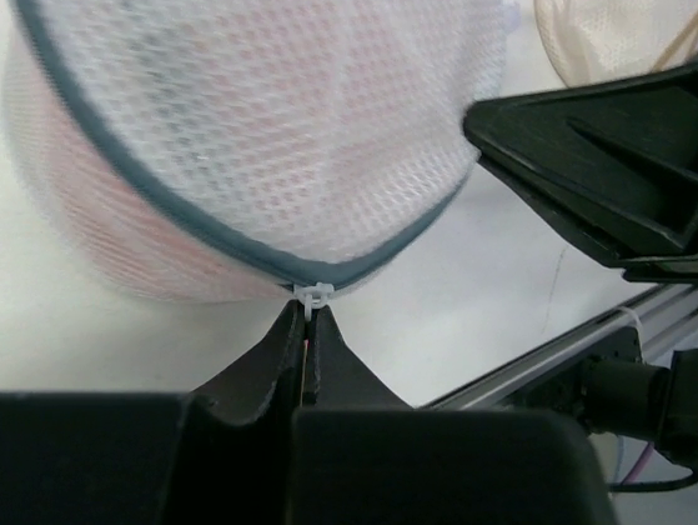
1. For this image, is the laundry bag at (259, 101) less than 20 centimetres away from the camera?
yes
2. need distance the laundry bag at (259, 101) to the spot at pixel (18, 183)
14.8 centimetres
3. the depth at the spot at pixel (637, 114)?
17.1 centimetres
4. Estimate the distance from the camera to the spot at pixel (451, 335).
35.9 centimetres
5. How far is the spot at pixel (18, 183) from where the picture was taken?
20.3 centimetres
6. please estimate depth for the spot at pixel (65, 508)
2.9 centimetres
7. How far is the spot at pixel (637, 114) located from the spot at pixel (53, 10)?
17.8 centimetres
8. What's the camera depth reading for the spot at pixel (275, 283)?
13.6 centimetres
